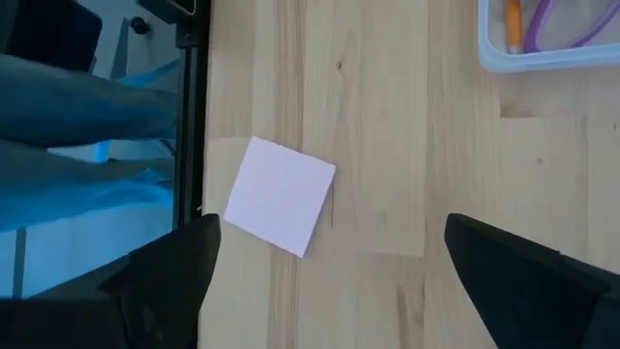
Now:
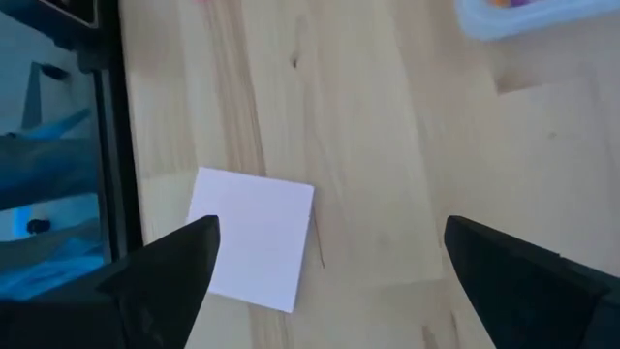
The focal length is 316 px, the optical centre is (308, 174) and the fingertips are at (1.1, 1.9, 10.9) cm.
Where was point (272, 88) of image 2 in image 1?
[318, 83]
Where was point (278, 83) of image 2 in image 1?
[324, 80]
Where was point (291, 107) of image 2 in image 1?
[330, 100]
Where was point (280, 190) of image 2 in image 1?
[309, 165]
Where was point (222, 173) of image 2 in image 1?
[269, 143]
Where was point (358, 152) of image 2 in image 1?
[376, 146]
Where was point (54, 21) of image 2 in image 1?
[166, 9]
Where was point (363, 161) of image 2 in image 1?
[379, 153]
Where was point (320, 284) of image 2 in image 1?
[327, 241]
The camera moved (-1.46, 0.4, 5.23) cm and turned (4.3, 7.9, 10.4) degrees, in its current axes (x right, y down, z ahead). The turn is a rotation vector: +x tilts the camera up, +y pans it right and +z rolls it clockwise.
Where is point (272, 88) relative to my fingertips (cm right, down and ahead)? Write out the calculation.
Match in image 1: (318, 83)
Lens distortion: small
Without the rotation = (318, 83) rotated by (-4.3, -7.9, -10.4) degrees = (260, 111)
Disparity in y = 111 - 88 = 23 px
Pixels from centre = 111 - 174 = -63 px
Depth = (focal length × move down - pixels from centre × move ahead) / disparity = (316 × 0.4 - (-63) × 5.23) / 23 = (126.4 - (-329.49)) / 23 = 455.89 / 23 = 19.8 cm
Right of the camera = (x - centre x) × depth / focal length = (272 - 308) × 19.8 / 316 = -2.3 cm
Down from the camera = (y - centre y) × depth / focal length = (88 - 174) × 19.8 / 316 = -5.4 cm
Offset = (right, down, depth) - fingertips = (-2.3, -5.4, 19.8) - (1.1, 1.9, 10.9) = (-3.4, -7.3, 8.9) cm
Would closing now pinch that exact spot? no
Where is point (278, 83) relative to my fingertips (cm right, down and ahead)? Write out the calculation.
Match in image 1: (324, 80)
Lens distortion: small
Without the rotation = (324, 80) rotated by (-4.3, -7.9, -10.4) degrees = (266, 107)
Disparity in y = 107 - 83 = 24 px
Pixels from centre = 107 - 174 = -67 px
Depth = (focal length × move down - pixels from centre × move ahead) / disparity = (316 × 0.4 - (-67) × 5.23) / 24 = (126.4 - (-350.41)) / 24 = 476.81 / 24 = 19.9 cm
Right of the camera = (x - centre x) × depth / focal length = (278 - 308) × 19.9 / 316 = -1.9 cm
Down from the camera = (y - centre y) × depth / focal length = (83 - 174) × 19.9 / 316 = -5.7 cm
Offset = (right, down, depth) - fingertips = (-1.9, -5.7, 19.9) - (1.1, 1.9, 10.9) = (-3.0, -7.6, 9.0) cm
Would closing now pinch that exact spot? no
